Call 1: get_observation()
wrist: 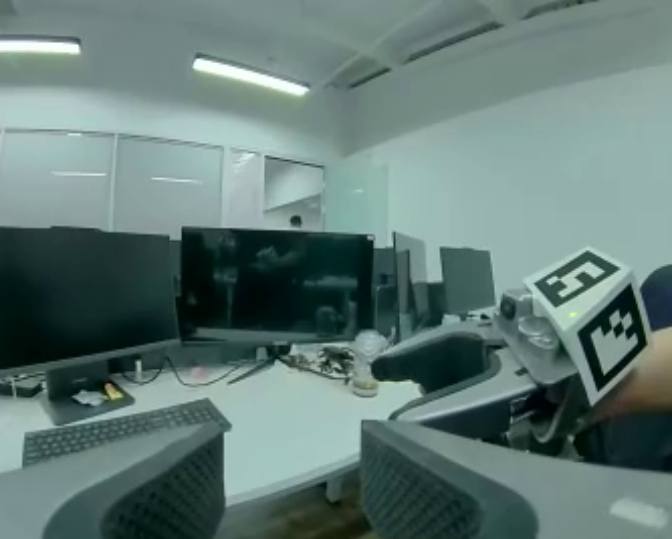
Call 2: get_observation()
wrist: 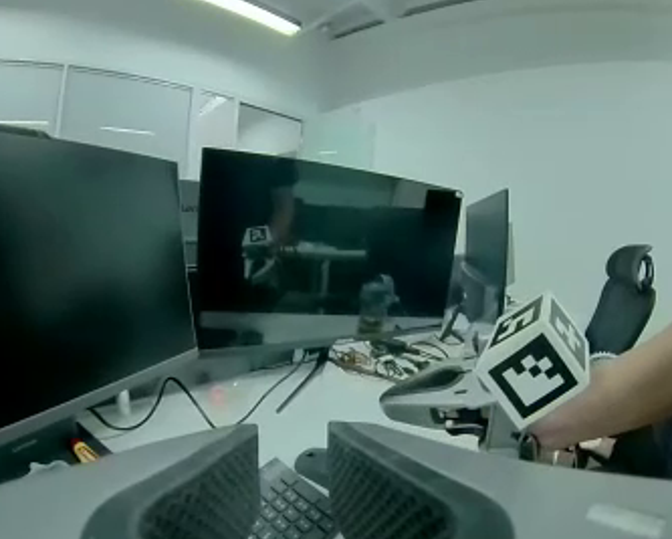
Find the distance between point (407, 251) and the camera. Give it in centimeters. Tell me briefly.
Point (407, 251) has a depth from the camera of 69 cm.
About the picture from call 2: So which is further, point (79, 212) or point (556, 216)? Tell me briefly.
Between point (79, 212) and point (556, 216), the more distant from the lens is point (556, 216).
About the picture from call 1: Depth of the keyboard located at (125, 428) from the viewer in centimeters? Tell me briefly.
The keyboard located at (125, 428) is at a depth of 49 cm.
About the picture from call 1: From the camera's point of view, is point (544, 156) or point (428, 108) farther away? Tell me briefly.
As for point (428, 108) and point (544, 156), the farther away is point (428, 108).
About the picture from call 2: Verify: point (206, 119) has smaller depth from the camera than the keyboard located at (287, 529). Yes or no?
No
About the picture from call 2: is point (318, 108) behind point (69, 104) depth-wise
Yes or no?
Yes
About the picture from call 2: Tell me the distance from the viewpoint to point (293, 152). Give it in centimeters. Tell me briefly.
The z-distance from the camera to point (293, 152) is 353 cm.
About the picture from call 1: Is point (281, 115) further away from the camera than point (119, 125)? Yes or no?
Yes
